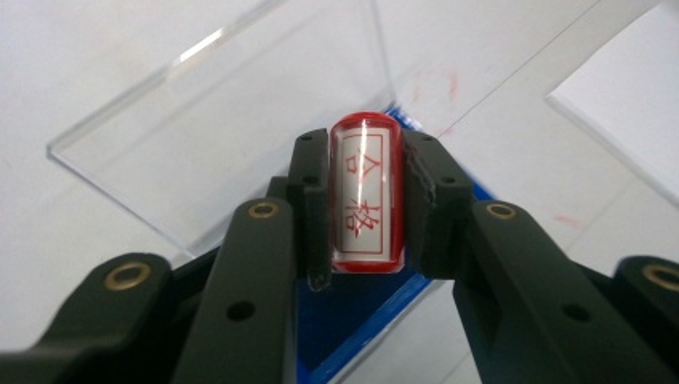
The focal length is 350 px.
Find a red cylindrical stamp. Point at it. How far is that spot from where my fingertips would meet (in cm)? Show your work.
Where the fingertips would meet: at (354, 177), depth ≈ 10.8 cm
Red cylindrical stamp: at (365, 140), depth ≈ 10.4 cm
Ahead = object depth - fingertip depth = 10.4 - 10.8 = -0.4 cm
Right of the fingertips ≈ 0.3 cm
Down from the fingertips ≈ -1.1 cm
Straight-line distance = √(ahead² + right² + down²) = √((-0.4)² + 0.3² + (-1.1)²) = 1.2 cm
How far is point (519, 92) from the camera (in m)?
0.216
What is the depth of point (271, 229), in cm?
7.3
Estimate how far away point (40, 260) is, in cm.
19.1
